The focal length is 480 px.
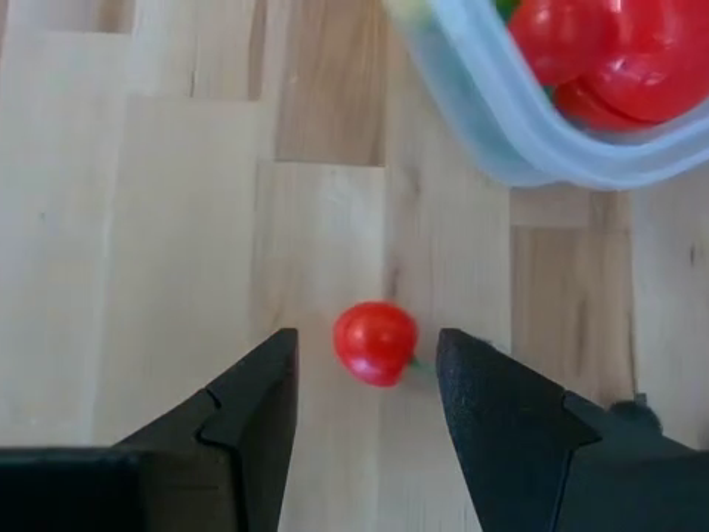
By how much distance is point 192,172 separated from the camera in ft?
0.524

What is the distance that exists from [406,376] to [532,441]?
8.8cm

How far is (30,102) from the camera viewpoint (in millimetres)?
158

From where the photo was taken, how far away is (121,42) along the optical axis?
164mm

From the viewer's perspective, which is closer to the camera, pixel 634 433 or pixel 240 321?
pixel 634 433

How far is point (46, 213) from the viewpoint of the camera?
153 millimetres

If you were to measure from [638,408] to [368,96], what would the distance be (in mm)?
138

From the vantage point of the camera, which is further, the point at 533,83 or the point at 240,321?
the point at 240,321

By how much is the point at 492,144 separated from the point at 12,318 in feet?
0.547

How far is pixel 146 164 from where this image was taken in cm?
15.9

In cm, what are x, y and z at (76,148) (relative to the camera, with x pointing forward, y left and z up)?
(15.7, 9.4, 4.0)

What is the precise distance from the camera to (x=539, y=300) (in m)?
0.165

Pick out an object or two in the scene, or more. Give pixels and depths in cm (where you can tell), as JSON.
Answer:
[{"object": "small round red toy tomato", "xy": [374, 343], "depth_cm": 13.4}, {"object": "clear plastic tupperware", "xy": [553, 141]}]

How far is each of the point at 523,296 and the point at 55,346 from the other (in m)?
0.154

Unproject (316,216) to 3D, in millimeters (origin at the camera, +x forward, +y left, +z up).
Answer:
(162, 13, 17)

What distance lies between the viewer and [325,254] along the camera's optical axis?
6.30 inches

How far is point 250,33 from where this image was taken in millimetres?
169
